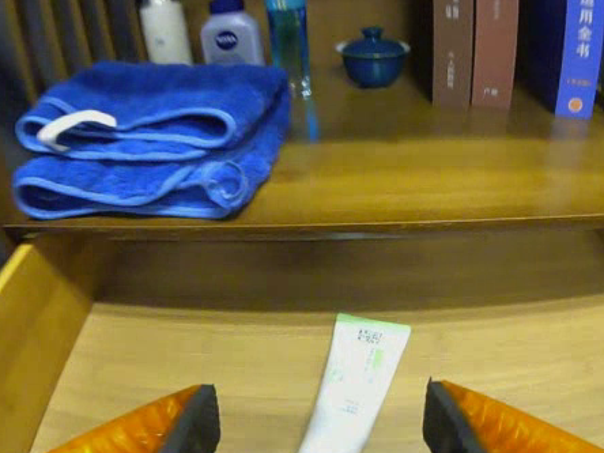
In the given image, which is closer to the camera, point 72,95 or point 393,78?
point 72,95

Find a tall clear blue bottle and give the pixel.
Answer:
(290, 49)

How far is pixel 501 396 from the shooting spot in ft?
0.863

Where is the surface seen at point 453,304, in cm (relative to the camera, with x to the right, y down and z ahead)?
(12.0, 7.2, 33.6)

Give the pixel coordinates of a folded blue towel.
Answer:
(154, 138)

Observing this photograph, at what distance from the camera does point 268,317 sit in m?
0.351

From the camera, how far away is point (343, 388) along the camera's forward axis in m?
0.278

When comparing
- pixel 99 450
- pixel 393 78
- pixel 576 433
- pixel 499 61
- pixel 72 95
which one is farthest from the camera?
pixel 393 78

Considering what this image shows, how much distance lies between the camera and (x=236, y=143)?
10.69 inches

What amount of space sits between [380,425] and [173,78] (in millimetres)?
328

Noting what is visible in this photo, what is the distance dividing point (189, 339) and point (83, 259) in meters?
0.126

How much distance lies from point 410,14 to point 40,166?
44.3 cm

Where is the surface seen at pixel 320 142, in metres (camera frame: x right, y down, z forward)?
(0.014, -0.076, 0.344)

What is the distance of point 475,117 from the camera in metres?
0.362

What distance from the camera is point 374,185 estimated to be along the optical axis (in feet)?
0.923

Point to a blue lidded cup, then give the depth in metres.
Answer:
(373, 57), 0.397 metres

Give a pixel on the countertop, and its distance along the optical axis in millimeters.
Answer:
(474, 178), 277 millimeters

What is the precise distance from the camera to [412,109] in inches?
15.25

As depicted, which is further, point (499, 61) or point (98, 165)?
point (499, 61)

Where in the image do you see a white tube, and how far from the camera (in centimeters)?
(351, 393), 27.4 centimeters

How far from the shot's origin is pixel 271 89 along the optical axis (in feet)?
1.051

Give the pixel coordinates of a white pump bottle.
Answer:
(161, 17)

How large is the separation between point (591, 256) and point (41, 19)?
0.569m
